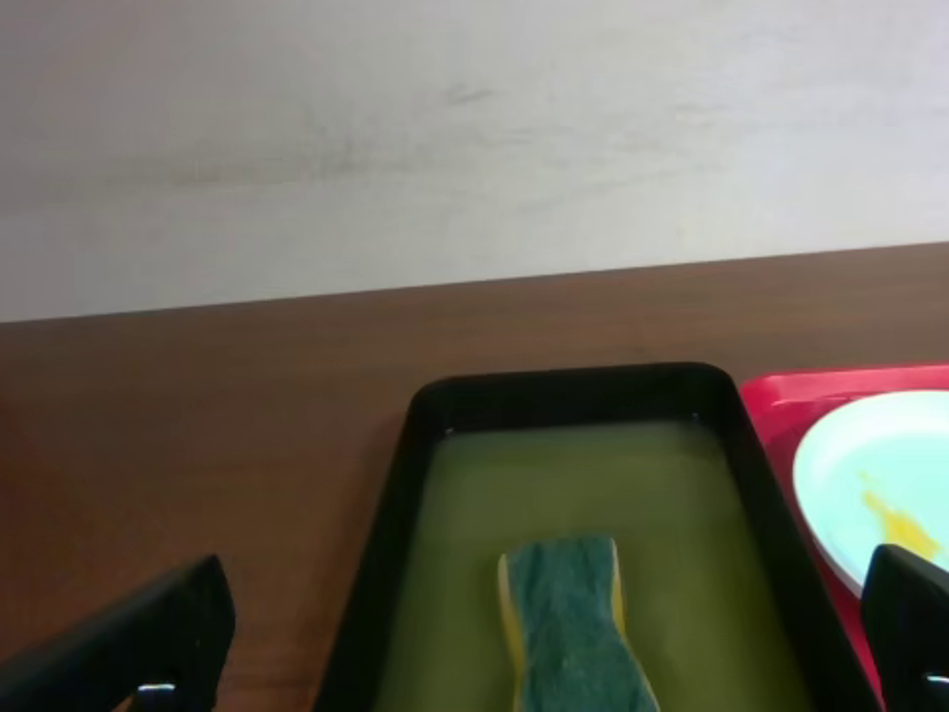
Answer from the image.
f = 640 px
[INFO] EE-frame vertical error the sponge: down 5.2 inches
[INFO] the red tray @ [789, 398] side-to-side offset relative to the gripper: right 6.0 inches
[INFO] the sponge side relative to gripper (left/right): right
